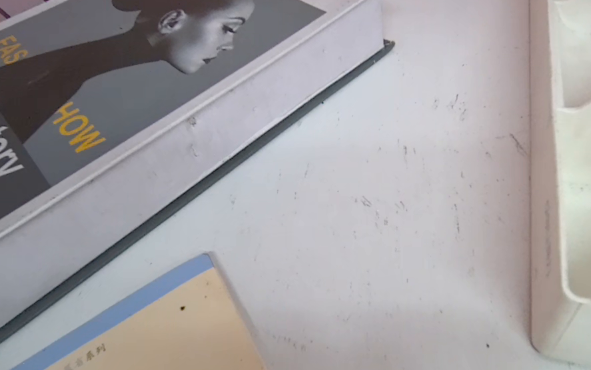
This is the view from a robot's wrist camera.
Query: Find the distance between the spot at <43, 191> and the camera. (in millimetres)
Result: 204 mm, roughly.
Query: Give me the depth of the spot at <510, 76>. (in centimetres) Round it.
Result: Maybe 25 cm.
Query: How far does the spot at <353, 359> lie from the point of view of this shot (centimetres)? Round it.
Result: Looks like 17 cm.
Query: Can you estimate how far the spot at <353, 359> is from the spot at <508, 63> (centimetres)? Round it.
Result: Around 20 cm.
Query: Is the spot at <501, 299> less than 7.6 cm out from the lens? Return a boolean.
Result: False
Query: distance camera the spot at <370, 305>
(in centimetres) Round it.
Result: Looks like 18 cm.
